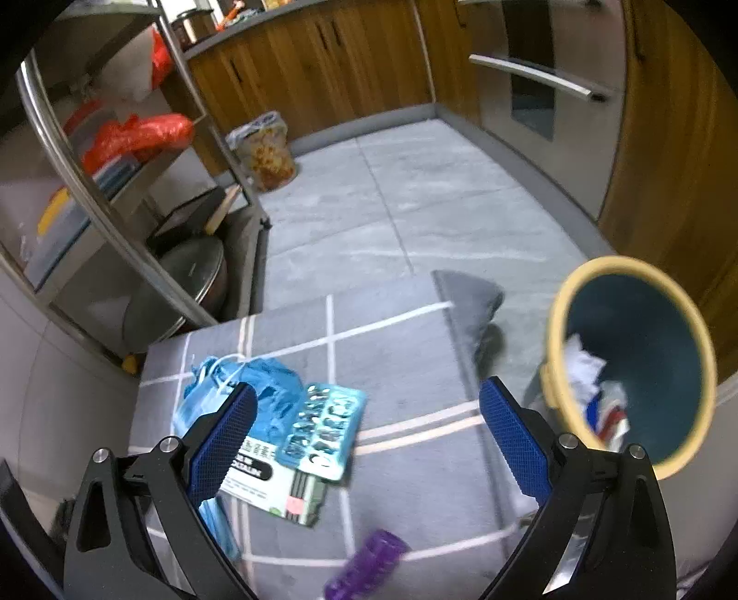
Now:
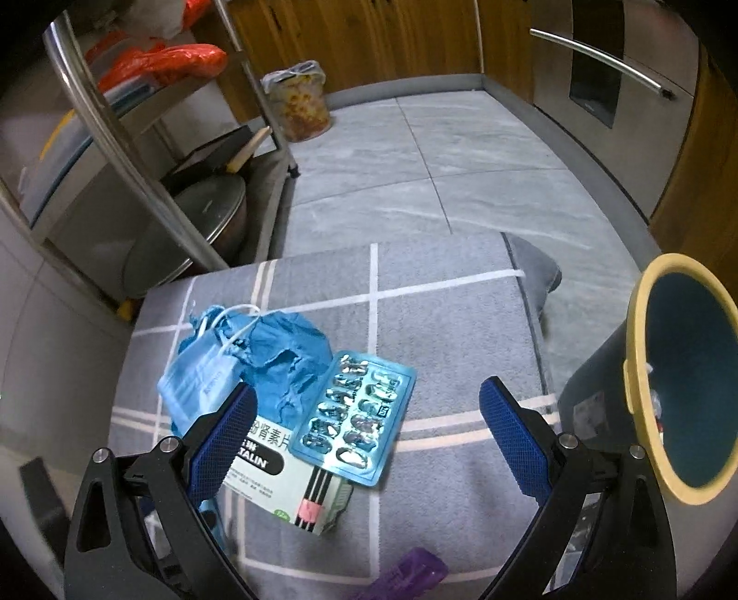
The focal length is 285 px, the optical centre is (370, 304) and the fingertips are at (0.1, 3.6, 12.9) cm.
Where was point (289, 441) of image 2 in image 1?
[275, 453]
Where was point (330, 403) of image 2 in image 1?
[302, 423]
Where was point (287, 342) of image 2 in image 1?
[267, 380]
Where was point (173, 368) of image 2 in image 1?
[183, 407]
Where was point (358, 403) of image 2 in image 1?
[322, 421]
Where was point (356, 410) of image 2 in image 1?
[321, 426]
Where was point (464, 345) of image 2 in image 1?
[402, 369]
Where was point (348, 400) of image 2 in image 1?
[315, 419]
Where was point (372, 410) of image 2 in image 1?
[334, 424]
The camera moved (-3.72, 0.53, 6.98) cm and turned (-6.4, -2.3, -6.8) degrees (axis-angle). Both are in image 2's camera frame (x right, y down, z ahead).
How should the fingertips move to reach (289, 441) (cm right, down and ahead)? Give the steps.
Same point in image 1: (275, 453)
Lens distortion: too large to triangulate
Depth by eye ≈ 18.1 cm
Right of the camera ≈ -5.8 cm
Down from the camera ≈ 9.7 cm
From the fingertips = (right, down, depth) - fingertips = (-5.8, 9.7, 18.1) - (0.1, 3.6, 12.9) = (-5.9, 6.1, 5.2) cm
If I closed now, would that point be between the fingertips? no
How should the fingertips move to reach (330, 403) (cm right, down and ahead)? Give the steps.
Same point in image 1: (302, 423)
Lens distortion: too large to triangulate
Depth by eye ≈ 19.5 cm
Right of the camera ≈ -2.9 cm
Down from the camera ≈ 7.1 cm
From the fingertips = (right, down, depth) - fingertips = (-2.9, 7.1, 19.5) - (0.1, 3.6, 12.9) = (-3.0, 3.5, 6.6) cm
If I closed now, would that point be between the fingertips? no
